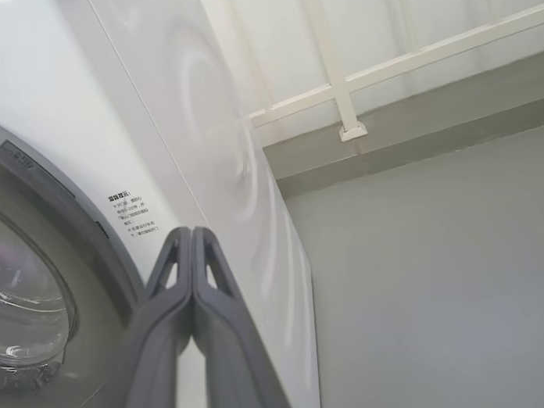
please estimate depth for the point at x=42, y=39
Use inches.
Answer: 9.6 in, roughly.
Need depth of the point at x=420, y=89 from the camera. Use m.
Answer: 1.312 m.
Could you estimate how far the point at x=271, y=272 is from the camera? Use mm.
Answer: I'd estimate 563 mm.
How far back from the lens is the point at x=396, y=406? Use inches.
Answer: Maybe 24.3 in.
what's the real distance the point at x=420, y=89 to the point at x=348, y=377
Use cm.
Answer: The distance is about 95.5 cm.
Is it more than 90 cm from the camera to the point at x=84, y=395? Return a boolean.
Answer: false
